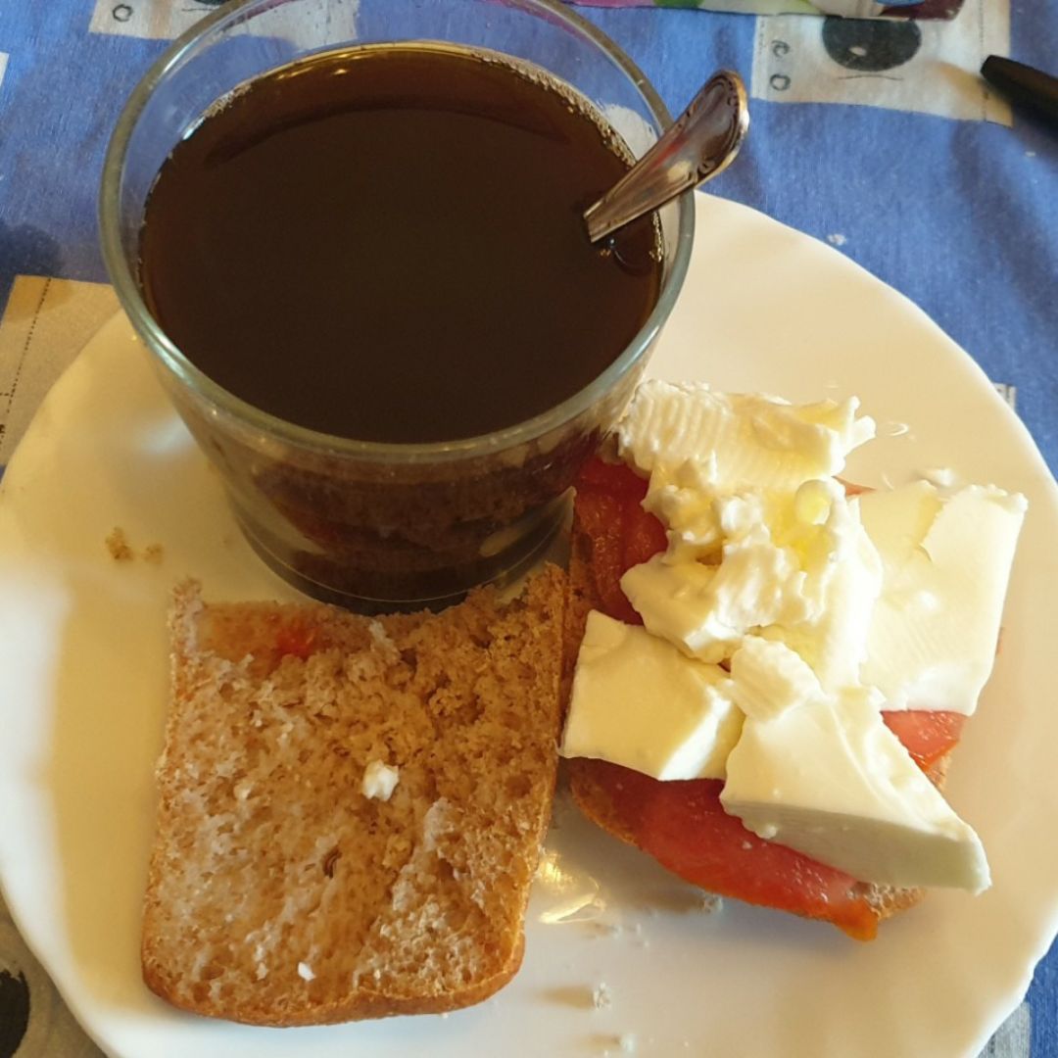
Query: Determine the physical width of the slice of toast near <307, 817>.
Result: 7 centimetres
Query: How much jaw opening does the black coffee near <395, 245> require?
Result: 8 centimetres
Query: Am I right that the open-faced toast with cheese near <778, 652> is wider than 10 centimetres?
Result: No
